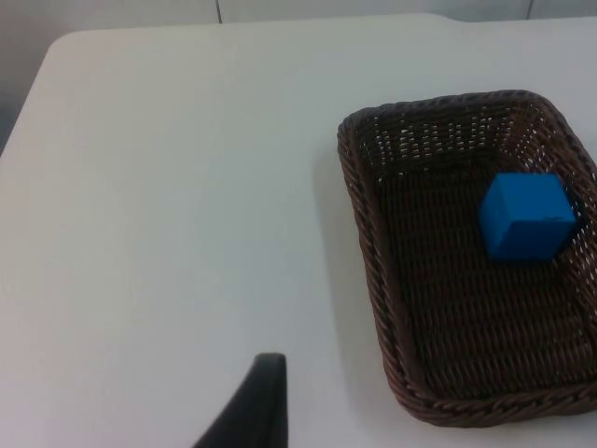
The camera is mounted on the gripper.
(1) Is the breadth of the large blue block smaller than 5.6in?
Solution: yes
